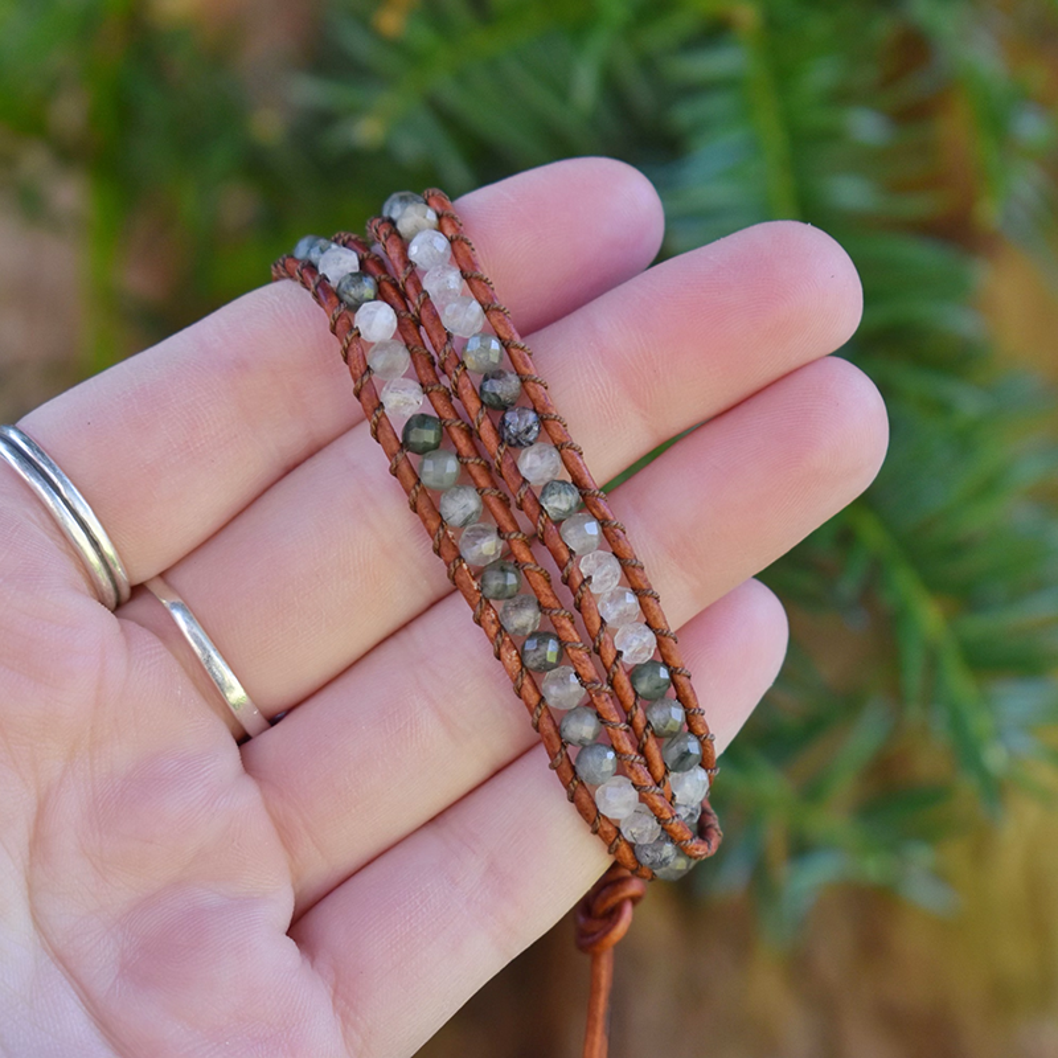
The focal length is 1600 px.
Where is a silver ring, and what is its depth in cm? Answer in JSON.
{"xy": [210, 659], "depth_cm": 15.4}
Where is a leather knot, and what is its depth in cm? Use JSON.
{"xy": [607, 910], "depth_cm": 15.5}
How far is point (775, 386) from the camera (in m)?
0.152
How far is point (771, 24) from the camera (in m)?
0.187
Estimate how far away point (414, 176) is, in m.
0.198
